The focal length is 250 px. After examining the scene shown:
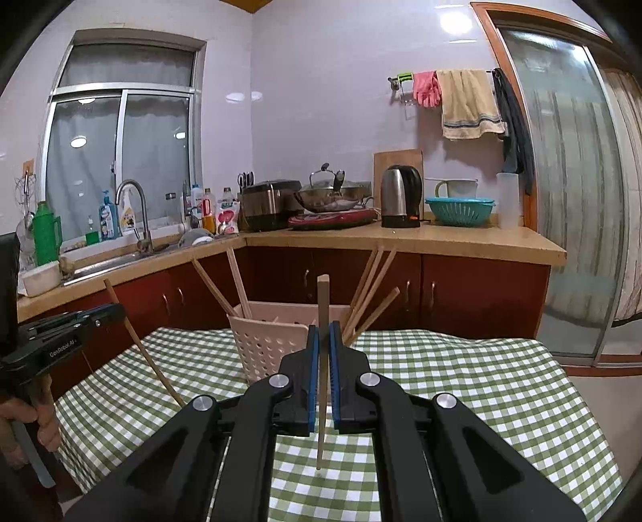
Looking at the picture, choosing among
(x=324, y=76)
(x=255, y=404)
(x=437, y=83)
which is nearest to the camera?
(x=255, y=404)

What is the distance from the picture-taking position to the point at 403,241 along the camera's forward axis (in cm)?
64.0

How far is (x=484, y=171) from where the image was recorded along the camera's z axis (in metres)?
0.886

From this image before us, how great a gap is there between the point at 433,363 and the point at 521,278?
347 millimetres

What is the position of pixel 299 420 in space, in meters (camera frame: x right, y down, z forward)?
(-0.007, 0.044, 0.064)

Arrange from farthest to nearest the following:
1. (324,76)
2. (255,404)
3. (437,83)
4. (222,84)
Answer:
(222,84) → (324,76) → (437,83) → (255,404)

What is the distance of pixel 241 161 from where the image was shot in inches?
62.88

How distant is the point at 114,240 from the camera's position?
3.107 feet

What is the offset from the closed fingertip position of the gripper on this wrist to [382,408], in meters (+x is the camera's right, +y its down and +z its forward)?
(0.016, 0.003, -0.067)

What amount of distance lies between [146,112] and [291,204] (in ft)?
4.263

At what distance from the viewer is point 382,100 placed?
1050 millimetres

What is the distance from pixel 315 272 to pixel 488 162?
931 millimetres

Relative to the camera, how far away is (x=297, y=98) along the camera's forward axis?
4.348 feet

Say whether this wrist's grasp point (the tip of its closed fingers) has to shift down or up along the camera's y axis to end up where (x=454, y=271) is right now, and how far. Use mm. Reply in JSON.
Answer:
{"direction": "up", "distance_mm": 35}

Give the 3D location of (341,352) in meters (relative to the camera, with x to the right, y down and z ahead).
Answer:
(0.007, 0.032, 0.094)

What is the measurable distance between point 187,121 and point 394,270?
1764 mm

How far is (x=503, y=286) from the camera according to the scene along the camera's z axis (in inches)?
20.31

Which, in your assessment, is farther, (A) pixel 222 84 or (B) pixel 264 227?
(A) pixel 222 84

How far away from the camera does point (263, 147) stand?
159.3cm

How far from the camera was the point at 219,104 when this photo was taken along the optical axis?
4.421ft

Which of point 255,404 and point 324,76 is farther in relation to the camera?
point 324,76

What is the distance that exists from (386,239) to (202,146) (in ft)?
4.522

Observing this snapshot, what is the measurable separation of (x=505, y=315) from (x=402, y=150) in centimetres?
90.1

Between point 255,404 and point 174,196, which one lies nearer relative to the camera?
point 255,404

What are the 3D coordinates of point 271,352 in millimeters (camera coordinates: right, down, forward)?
(-75, 118, 338)

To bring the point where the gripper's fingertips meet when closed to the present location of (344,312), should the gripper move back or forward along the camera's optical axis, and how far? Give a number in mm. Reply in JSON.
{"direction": "forward", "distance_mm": 225}

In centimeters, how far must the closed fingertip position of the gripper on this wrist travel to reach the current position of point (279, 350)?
22.6
